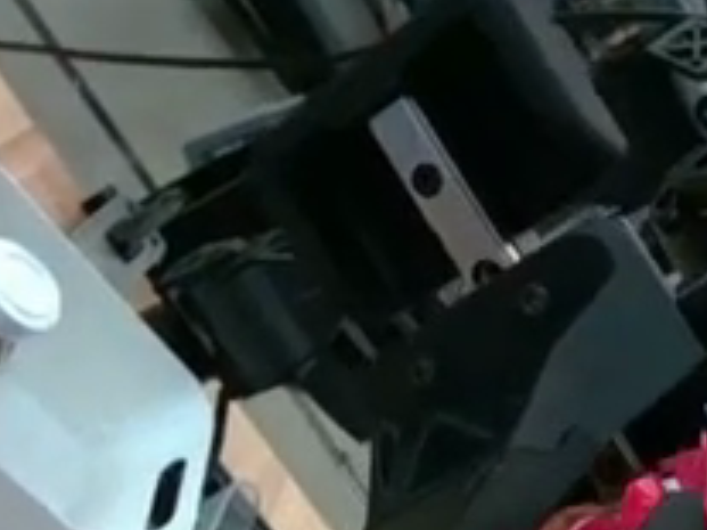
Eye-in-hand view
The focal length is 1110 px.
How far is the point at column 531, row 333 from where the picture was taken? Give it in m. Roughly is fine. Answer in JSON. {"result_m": 0.18}
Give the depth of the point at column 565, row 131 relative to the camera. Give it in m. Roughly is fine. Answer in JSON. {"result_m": 0.19}
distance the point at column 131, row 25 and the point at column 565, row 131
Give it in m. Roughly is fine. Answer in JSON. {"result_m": 3.24}
